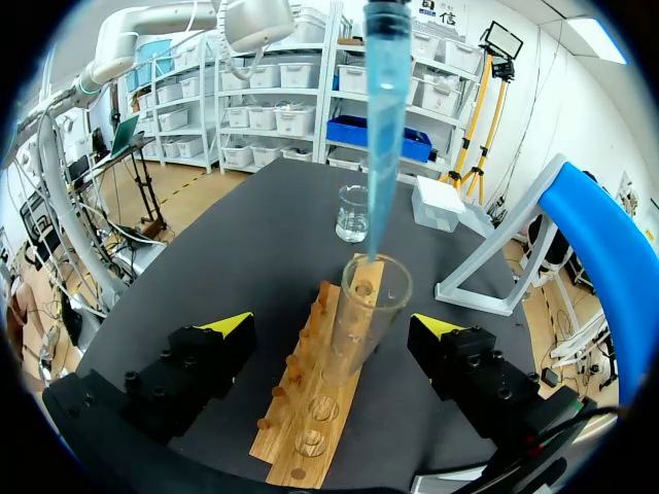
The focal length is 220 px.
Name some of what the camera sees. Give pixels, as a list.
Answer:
- test tube [358,319]

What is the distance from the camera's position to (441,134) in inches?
70.90

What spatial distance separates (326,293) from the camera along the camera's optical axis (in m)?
0.281

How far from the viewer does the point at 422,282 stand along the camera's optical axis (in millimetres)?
328

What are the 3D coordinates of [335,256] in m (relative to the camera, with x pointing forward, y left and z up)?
(0.357, -0.002, -0.027)

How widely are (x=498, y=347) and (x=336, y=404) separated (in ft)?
0.853

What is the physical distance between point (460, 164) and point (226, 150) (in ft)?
7.299

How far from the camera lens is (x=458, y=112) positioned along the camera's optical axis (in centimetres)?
153.1

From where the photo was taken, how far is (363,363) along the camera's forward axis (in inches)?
8.84

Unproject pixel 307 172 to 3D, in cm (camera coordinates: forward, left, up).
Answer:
(59.8, 7.5, 19.4)

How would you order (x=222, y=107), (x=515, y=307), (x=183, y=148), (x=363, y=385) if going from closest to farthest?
1. (x=363, y=385)
2. (x=515, y=307)
3. (x=222, y=107)
4. (x=183, y=148)

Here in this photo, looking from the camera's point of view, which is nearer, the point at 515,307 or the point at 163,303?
the point at 163,303

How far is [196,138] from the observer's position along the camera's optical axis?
227.2 cm

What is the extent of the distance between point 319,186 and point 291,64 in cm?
155.3

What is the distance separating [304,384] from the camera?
0.189m

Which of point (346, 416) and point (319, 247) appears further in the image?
point (319, 247)

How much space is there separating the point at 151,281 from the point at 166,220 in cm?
175.0

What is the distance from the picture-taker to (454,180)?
1441 mm
